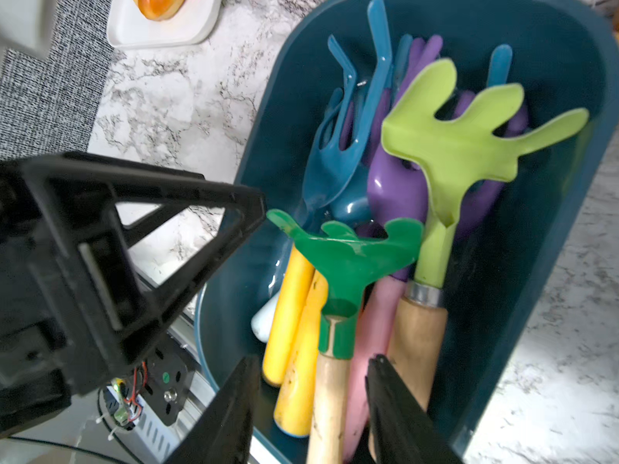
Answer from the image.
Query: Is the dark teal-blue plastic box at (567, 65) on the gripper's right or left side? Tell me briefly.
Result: Right for the dark teal-blue plastic box.
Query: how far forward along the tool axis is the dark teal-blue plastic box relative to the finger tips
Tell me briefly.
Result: 6.8 centimetres more.
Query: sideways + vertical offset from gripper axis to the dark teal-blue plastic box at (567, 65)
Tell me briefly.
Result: Go 11.0 centimetres right and 9.5 centimetres up.
